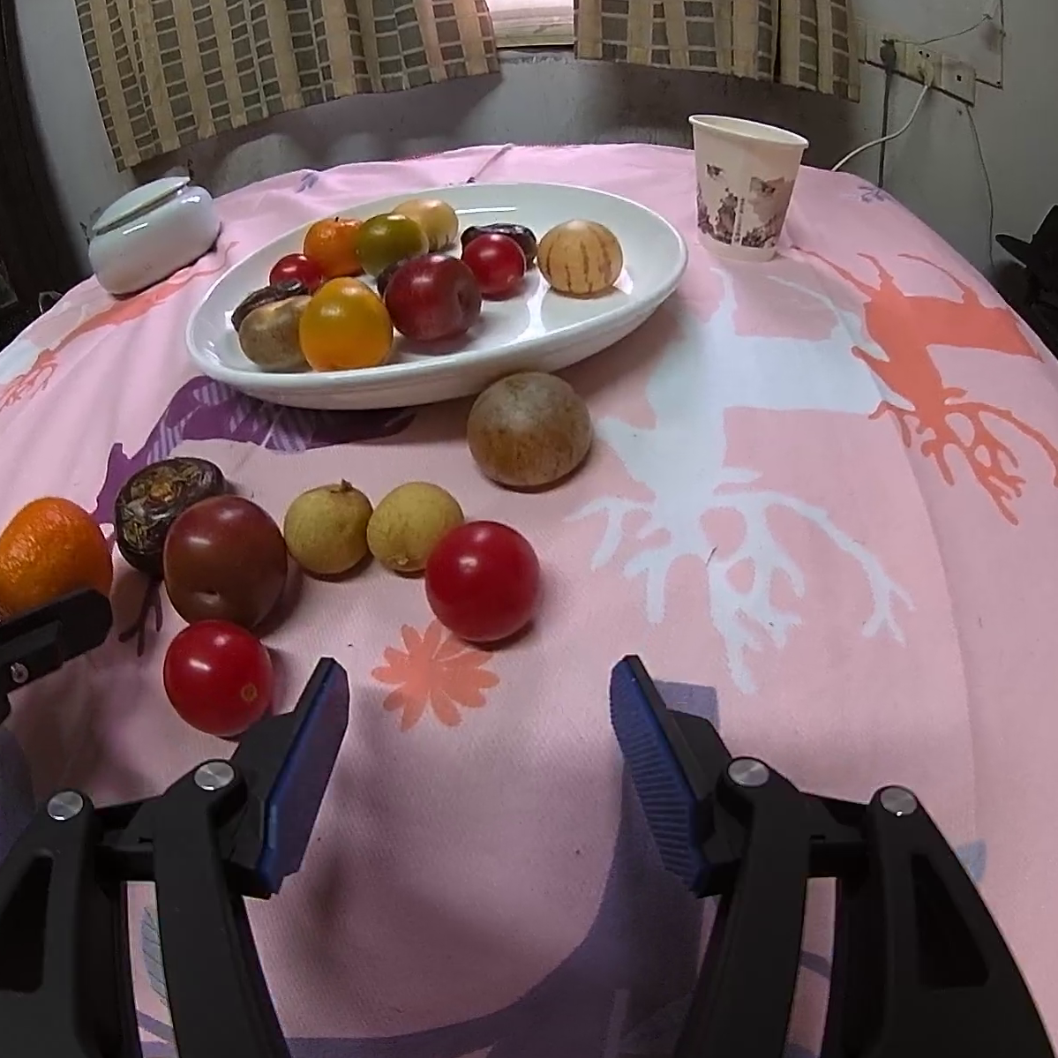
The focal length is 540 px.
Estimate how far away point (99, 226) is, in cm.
34.8
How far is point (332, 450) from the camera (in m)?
0.199
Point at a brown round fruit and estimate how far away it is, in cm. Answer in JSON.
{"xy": [531, 430], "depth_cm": 16.2}
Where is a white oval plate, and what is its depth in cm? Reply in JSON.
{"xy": [453, 370], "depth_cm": 16.6}
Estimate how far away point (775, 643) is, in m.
0.127
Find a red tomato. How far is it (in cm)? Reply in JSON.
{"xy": [482, 573], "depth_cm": 12.7}
